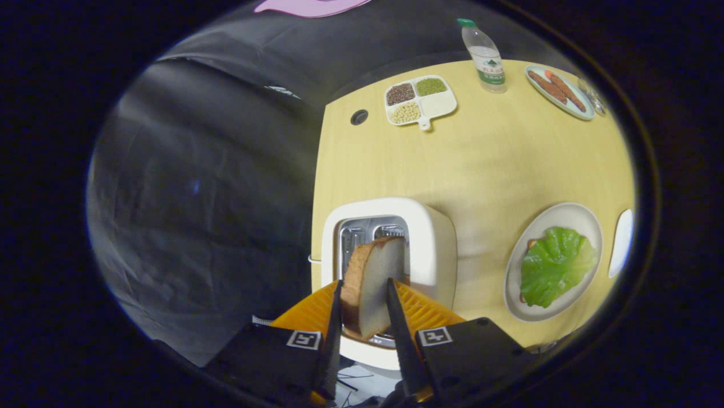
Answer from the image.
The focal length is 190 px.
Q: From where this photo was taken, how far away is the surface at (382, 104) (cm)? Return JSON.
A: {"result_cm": 42.4}
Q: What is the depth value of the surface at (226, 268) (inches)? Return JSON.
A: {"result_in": 18.7}
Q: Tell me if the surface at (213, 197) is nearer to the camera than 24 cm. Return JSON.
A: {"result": false}
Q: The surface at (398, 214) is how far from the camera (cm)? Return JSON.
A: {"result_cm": 15.6}
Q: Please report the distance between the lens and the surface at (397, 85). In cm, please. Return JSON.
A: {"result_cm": 38.7}
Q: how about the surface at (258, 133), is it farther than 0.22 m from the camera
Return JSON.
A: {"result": true}
